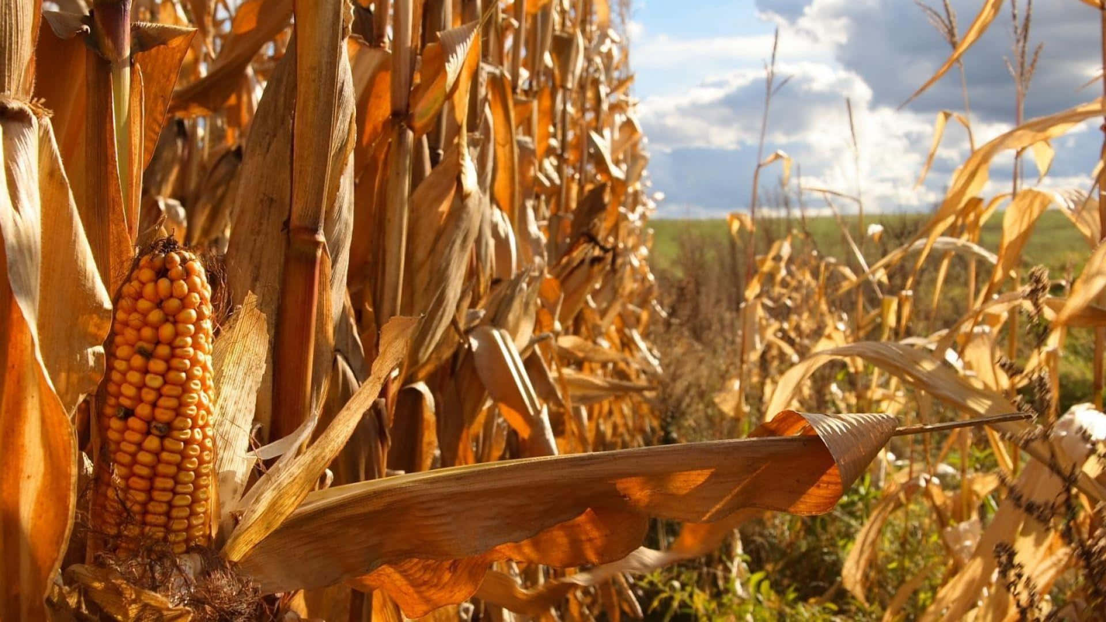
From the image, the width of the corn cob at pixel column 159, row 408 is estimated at 0.057 m.
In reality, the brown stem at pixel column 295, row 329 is 0.022 m wide.
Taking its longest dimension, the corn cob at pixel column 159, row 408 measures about 0.159 m.
